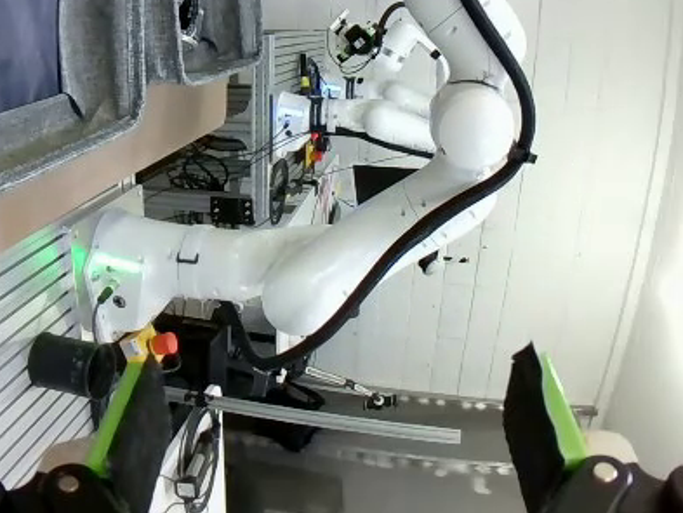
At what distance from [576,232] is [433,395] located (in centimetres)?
141.4

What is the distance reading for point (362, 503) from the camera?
338.0 centimetres

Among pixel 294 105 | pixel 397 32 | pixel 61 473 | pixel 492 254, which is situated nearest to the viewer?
pixel 61 473

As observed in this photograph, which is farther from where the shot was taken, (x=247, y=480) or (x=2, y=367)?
(x=247, y=480)

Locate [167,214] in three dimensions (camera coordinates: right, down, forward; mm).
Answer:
(-611, -143, 2164)

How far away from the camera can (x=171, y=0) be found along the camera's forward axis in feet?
2.06

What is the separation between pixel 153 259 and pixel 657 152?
327.9cm

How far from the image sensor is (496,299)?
12.509 feet

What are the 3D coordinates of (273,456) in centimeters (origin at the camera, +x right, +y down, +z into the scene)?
(-39.9, 122.4, 371.6)

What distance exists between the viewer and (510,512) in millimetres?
3261

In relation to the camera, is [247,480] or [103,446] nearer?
[103,446]

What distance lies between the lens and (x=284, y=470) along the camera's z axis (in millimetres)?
3610

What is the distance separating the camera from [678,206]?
3.08m

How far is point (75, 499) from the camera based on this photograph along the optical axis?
93 mm

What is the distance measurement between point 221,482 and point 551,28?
2.98 meters

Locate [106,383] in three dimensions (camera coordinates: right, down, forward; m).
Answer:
(-0.328, 0.184, 0.839)

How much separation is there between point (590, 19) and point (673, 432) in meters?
2.25

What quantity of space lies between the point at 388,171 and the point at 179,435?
79.80 inches

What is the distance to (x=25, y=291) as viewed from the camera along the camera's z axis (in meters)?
0.78

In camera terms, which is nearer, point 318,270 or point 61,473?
point 61,473

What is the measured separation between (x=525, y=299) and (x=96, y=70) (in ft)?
11.52

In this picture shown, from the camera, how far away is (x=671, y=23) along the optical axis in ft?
10.18

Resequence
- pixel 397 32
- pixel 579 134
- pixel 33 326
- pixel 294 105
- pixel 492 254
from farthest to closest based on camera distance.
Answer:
1. pixel 492 254
2. pixel 579 134
3. pixel 294 105
4. pixel 397 32
5. pixel 33 326
